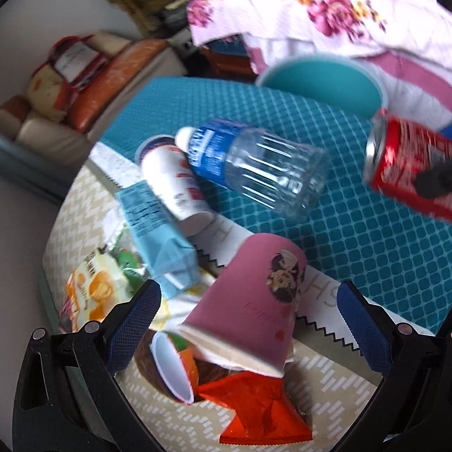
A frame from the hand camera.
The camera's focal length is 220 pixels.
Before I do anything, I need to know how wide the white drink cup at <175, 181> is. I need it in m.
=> About 0.044 metres.
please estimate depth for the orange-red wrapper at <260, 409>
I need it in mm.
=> 124 millimetres.
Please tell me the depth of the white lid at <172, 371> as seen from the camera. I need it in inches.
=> Around 6.0 inches.
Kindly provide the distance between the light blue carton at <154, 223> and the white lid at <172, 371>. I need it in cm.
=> Roughly 13.4 centimetres.
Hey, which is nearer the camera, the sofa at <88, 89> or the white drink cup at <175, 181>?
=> The white drink cup is closer.
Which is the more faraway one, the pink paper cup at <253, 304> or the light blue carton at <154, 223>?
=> The light blue carton is farther.
